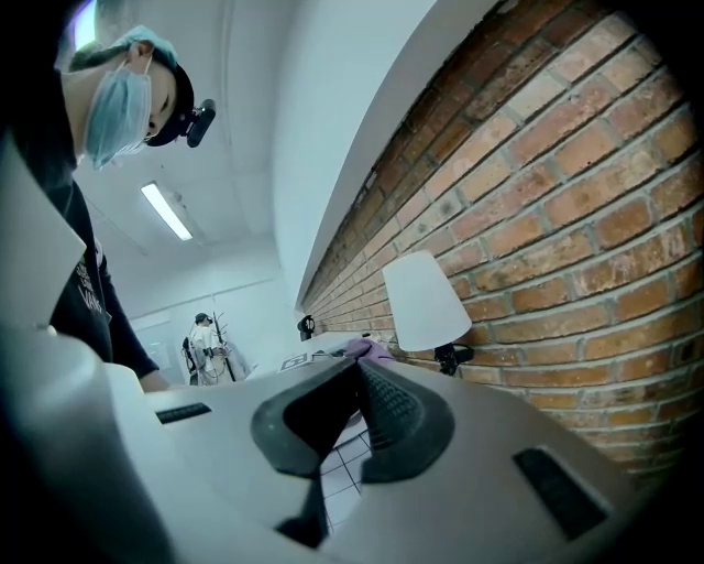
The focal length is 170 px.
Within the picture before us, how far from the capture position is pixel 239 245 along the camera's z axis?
9.411 feet

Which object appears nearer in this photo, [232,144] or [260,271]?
[232,144]

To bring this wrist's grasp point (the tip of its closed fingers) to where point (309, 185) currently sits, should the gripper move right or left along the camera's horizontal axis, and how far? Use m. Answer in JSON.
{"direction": "left", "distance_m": 0.190}

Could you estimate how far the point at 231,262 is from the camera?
272.7 centimetres

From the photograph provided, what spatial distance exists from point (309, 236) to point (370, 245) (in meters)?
0.362

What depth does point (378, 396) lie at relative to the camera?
0.080m

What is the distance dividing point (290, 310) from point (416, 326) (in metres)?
2.965

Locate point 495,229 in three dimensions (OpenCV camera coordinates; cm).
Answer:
(26.3, -8.8, 25.2)

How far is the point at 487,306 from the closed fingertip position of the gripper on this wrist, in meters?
0.347

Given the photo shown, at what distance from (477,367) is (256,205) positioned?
9.858ft

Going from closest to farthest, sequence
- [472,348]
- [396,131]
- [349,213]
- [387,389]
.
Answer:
[387,389], [472,348], [396,131], [349,213]

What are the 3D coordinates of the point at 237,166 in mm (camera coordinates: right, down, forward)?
(-1433, -1328, 1548)

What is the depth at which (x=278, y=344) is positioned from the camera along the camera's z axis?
265.0cm

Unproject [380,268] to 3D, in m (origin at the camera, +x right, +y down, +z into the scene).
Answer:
(0.092, -0.031, 0.612)

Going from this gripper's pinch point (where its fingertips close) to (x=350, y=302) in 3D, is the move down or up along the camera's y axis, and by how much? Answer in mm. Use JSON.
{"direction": "down", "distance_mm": 95}

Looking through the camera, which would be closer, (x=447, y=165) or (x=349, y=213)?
(x=447, y=165)

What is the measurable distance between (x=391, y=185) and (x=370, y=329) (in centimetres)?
64.4

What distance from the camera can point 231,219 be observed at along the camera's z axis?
2.326 m

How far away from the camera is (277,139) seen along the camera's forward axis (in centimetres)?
109.4

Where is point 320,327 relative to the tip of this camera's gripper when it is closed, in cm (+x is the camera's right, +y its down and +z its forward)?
(-41.5, 57.0, 184.6)

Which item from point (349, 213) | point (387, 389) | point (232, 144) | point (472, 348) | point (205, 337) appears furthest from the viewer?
point (205, 337)

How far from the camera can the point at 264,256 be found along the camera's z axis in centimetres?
299.4

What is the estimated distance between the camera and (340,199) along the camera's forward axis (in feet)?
1.770

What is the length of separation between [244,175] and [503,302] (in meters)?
2.615

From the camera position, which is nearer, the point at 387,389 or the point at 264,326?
the point at 387,389

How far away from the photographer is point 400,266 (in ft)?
1.021

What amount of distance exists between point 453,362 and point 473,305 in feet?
0.440
